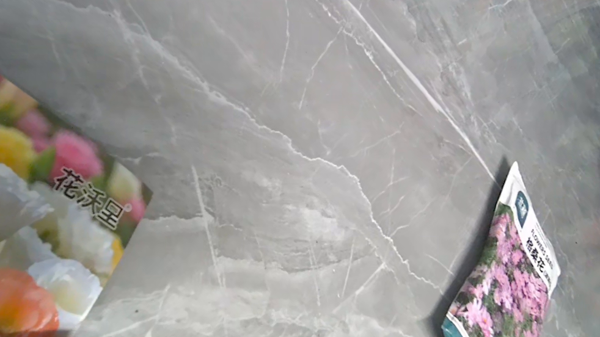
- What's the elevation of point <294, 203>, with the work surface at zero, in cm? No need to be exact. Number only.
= 0
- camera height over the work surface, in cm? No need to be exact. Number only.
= 17
